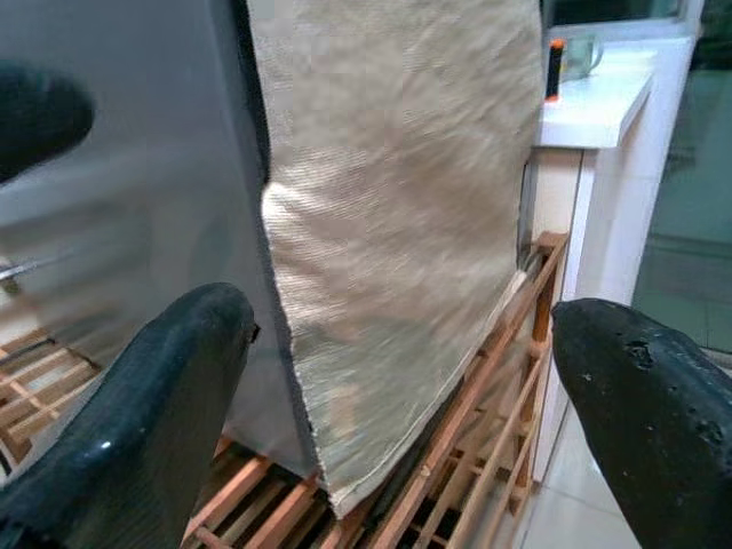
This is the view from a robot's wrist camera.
<question>Which is closer to where the photo was taken from, the surface at <710, 458> or the surface at <589, 128>?</question>
<answer>the surface at <710, 458></answer>
<question>Find which of the surface at <463, 63> and the surface at <635, 395> lies farther from the camera.</question>
<answer>the surface at <463, 63></answer>
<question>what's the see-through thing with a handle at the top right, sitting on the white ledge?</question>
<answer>a clear glass mug</answer>
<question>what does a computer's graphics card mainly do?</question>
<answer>renders images for the display</answer>
<question>Guess how far the beige woven cloth near <389, 228> is from the lens. Answer in cm. Round it.</question>
<answer>about 24cm</answer>
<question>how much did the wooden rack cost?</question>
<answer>i can't tell its price from the photo.</answer>
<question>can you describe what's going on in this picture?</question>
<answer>dark gripper fingers are reaching around a shiny beige sheet and a grey panel standing on a slatted wooden rack, with a white ledge and pale floor off to the right.</answer>
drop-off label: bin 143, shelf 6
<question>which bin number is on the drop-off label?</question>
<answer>the label says bin 143.</answer>
